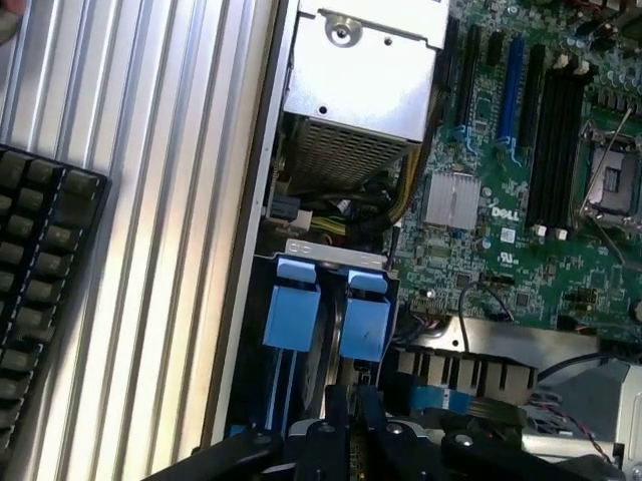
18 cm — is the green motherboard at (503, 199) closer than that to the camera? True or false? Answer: false
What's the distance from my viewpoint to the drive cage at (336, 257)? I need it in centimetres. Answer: About 17.3 cm.
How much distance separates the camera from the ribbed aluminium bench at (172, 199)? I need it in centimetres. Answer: Estimated at 31.4 cm.
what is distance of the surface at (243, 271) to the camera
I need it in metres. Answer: That's 0.152 m.
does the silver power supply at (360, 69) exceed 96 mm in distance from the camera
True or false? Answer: true
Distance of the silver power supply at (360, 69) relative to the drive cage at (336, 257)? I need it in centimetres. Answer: Estimated: 8.0 cm.
